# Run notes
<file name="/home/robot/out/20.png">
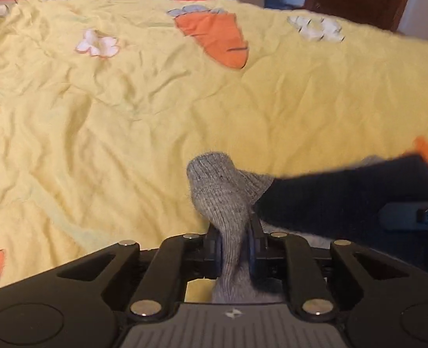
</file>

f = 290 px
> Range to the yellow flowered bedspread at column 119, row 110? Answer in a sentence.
From where the picture was taken, the yellow flowered bedspread at column 119, row 110 is about 0.253 m away.
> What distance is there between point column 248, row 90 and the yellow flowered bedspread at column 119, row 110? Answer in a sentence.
The estimated distance from the yellow flowered bedspread at column 119, row 110 to point column 248, row 90 is 0.131 m.
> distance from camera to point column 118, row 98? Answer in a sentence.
The depth of point column 118, row 98 is 0.263 m.
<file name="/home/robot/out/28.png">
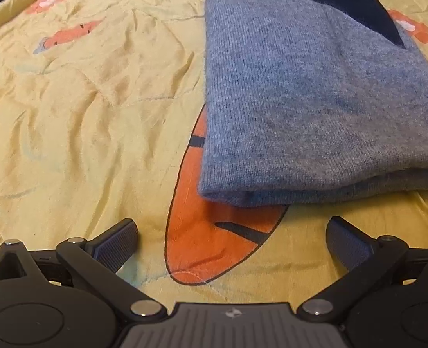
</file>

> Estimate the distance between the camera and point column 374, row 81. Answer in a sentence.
The distance between the lens and point column 374, row 81 is 0.178 m.
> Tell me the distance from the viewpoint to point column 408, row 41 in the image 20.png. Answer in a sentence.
The scene depth at point column 408, row 41 in the image 20.png is 0.467 m.
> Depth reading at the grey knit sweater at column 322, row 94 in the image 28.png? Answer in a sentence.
Along the camera's viewing axis, the grey knit sweater at column 322, row 94 in the image 28.png is 0.165 m out.
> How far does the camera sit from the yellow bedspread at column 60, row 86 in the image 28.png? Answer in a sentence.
Along the camera's viewing axis, the yellow bedspread at column 60, row 86 in the image 28.png is 0.228 m out.
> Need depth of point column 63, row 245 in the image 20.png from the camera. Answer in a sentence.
Along the camera's viewing axis, point column 63, row 245 in the image 20.png is 0.170 m out.
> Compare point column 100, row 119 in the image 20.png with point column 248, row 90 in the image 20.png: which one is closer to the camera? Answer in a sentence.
Of point column 100, row 119 in the image 20.png and point column 248, row 90 in the image 20.png, nearest the camera position is point column 100, row 119 in the image 20.png.
